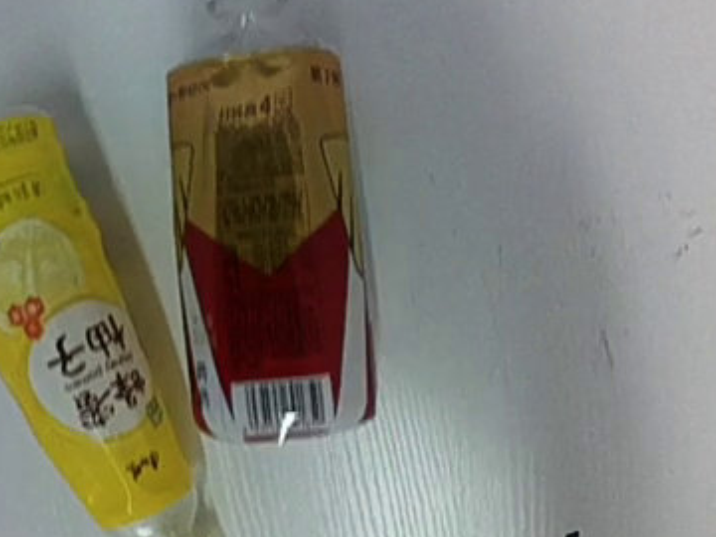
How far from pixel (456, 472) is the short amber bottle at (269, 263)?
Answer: Estimated: 13.3 cm.
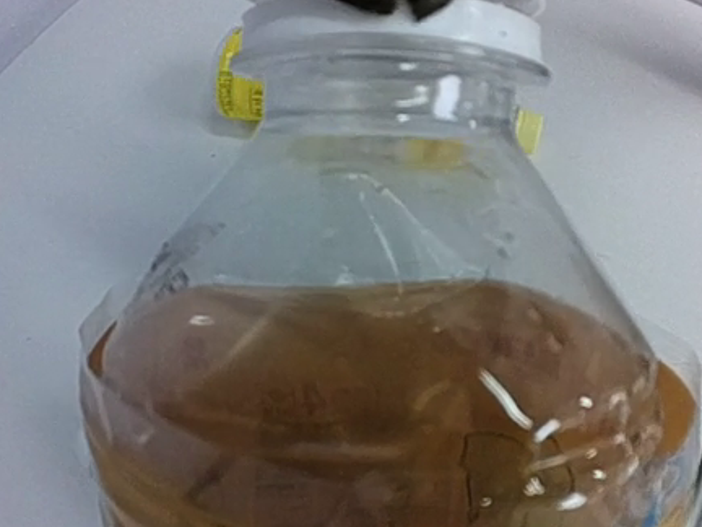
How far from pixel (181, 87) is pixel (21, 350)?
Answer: Estimated: 24.4 cm.
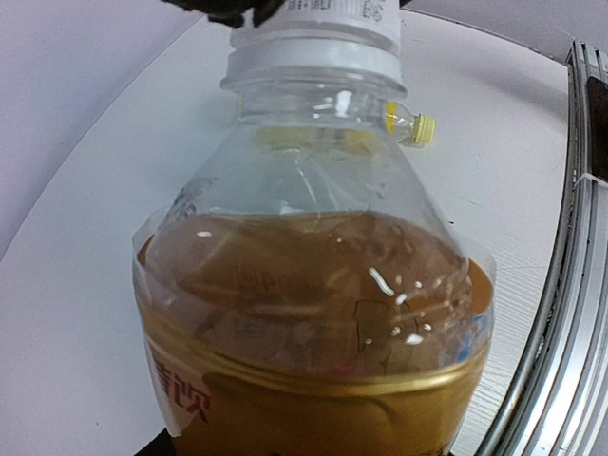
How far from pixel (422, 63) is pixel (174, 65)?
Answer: Estimated: 42.2 cm.
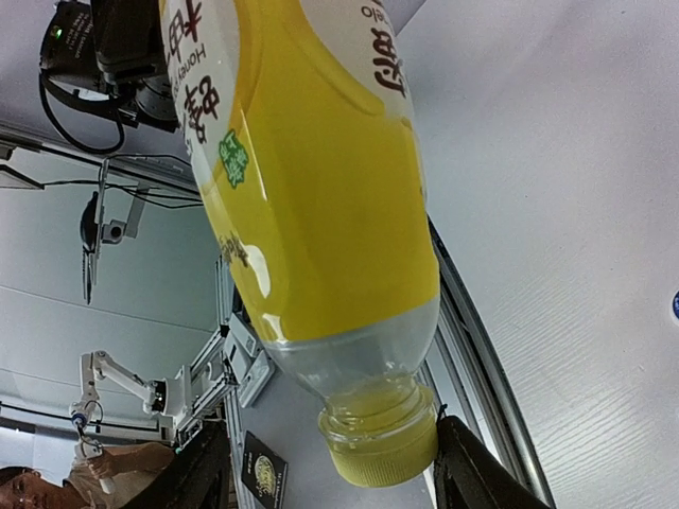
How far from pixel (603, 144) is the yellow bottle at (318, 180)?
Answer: Estimated: 31.5 cm.
